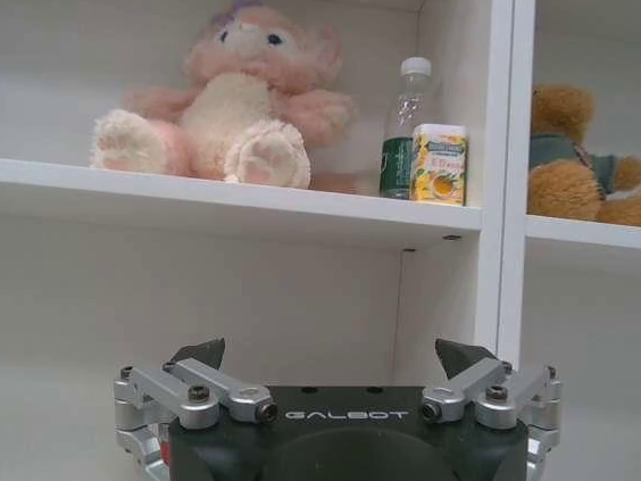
Q: Is it the case that the spot at pixel <589, 22> is closer to the camera than the pink plush toy seen at <231, 99>?
(a) No
(b) Yes
A: (a)
Q: Is the spot at pixel <465, 94> less than 23 in away from where the picture was taken?
(a) Yes
(b) No
A: (a)
Q: If I'm looking through this camera, how far away is the spot at pixel <619, 357>?
(a) 23.9 in
(b) 90.6 in
(c) 46.5 in
(d) 176.4 in
A: (a)
Q: the spot at pixel <450, 242> further from lens than the spot at pixel <324, 162>
(a) No
(b) Yes
A: (a)
Q: So how far away from us is the spot at pixel <168, 251> in this picture?
(a) 11.3 in
(b) 44.1 in
(c) 22.3 in
(d) 5.7 in
A: (c)
